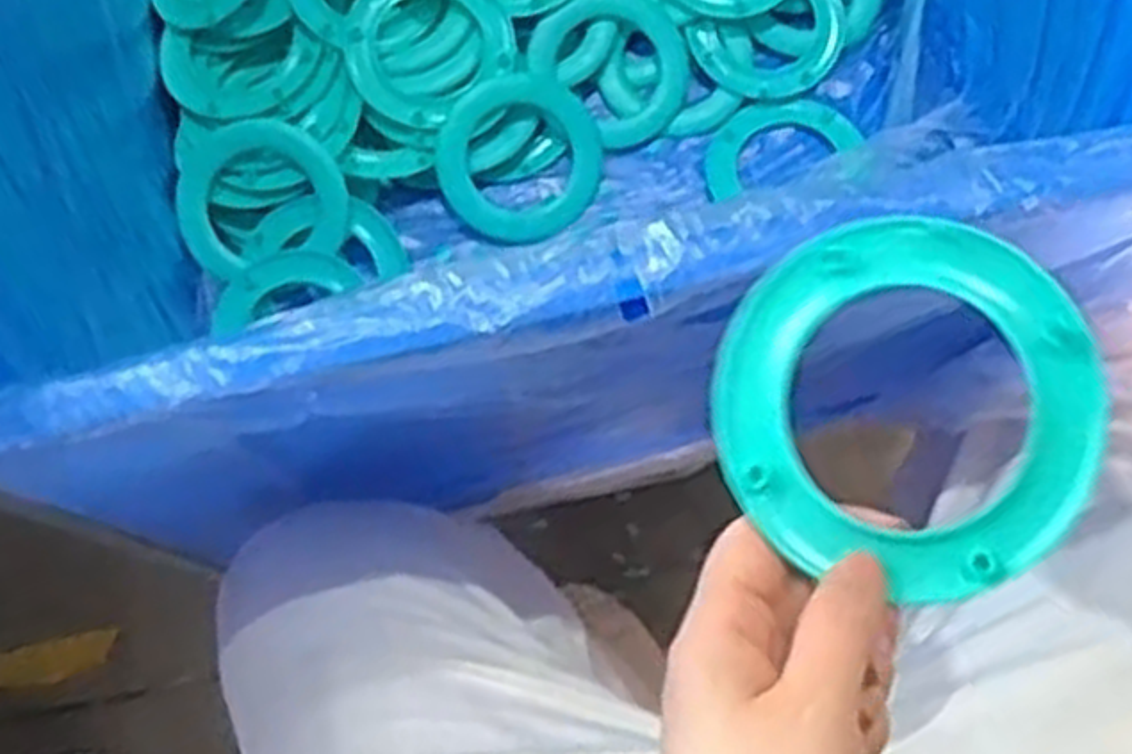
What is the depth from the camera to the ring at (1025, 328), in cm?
37.5
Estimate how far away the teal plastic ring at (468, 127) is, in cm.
85.4
